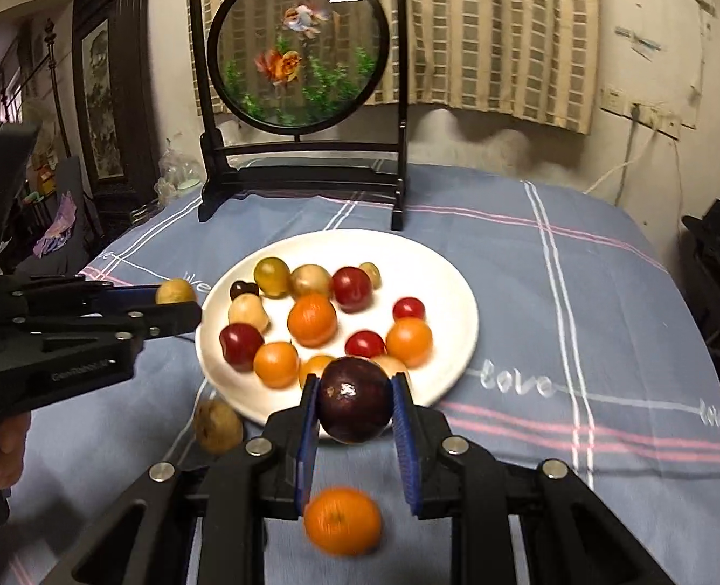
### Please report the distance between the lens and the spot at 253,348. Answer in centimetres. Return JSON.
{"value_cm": 25.8}

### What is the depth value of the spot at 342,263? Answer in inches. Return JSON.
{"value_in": 15.1}

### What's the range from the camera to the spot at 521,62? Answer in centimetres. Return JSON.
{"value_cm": 66.2}

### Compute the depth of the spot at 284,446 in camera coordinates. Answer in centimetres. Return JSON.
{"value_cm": 7.6}

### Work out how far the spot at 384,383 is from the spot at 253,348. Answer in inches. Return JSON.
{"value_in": 7.0}

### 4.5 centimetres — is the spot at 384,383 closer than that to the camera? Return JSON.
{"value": false}

